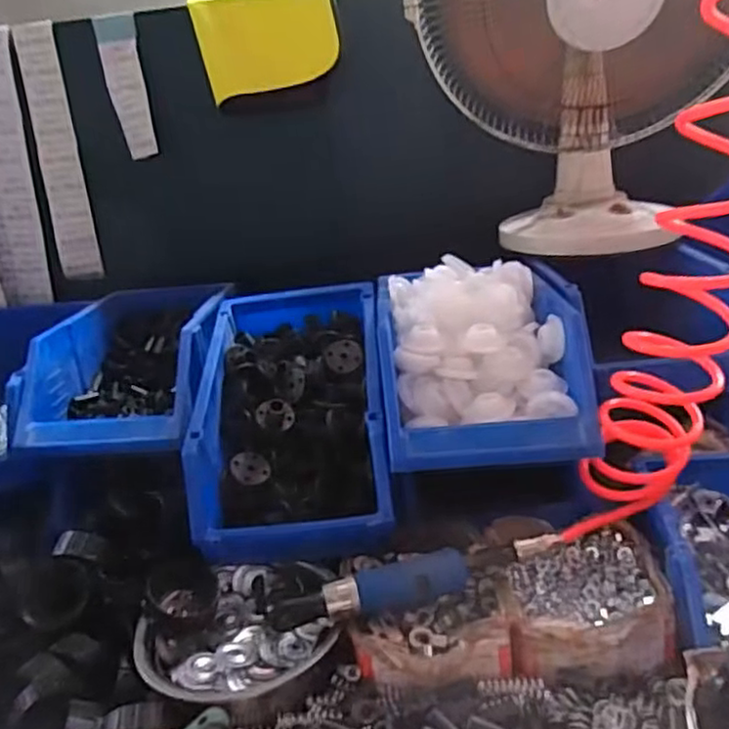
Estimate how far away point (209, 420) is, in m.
0.71
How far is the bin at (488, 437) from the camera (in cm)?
72.6
